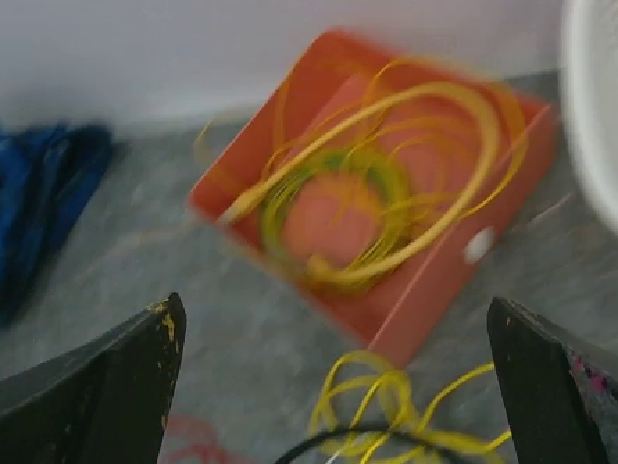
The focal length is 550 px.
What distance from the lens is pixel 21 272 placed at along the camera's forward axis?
517mm

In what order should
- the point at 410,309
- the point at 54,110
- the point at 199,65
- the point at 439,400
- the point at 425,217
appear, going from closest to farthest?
the point at 410,309 < the point at 439,400 < the point at 425,217 < the point at 199,65 < the point at 54,110

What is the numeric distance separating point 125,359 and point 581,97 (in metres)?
0.275

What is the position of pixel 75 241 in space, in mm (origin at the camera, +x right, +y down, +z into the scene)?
(-227, 9, 542)

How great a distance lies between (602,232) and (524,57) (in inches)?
6.87

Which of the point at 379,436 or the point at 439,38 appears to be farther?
the point at 439,38

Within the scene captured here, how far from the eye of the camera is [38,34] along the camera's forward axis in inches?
19.61

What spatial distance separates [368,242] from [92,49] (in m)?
0.317

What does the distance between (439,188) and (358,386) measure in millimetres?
154

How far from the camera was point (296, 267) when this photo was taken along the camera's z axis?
40.0cm

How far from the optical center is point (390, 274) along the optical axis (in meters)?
0.378

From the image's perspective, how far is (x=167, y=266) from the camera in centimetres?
48.0

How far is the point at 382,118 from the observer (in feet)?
1.450

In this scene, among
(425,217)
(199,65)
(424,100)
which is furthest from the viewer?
(199,65)

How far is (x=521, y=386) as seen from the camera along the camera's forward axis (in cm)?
12.1

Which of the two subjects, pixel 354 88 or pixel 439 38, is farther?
pixel 354 88

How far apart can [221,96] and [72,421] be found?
18.64 inches

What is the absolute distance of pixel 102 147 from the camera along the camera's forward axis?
0.552m

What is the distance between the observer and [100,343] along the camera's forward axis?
0.113m

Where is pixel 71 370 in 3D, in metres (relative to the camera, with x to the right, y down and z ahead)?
(-0.041, 0.024, 0.097)

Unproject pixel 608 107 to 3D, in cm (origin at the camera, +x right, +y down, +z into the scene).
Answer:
(18.7, -7.8, 32.6)

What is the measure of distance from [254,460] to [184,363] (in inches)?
3.91

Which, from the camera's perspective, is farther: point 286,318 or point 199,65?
point 199,65
